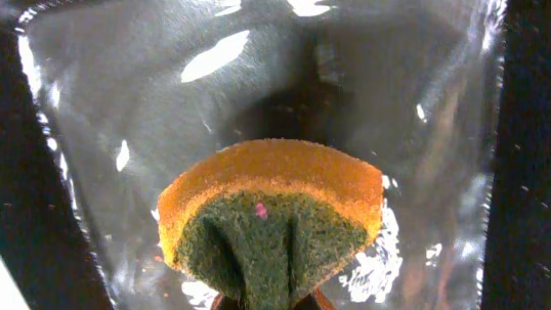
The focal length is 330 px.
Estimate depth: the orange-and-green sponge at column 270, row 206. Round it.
0.07 m
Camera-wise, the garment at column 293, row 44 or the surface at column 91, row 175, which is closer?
No garment in view, so I can't say.
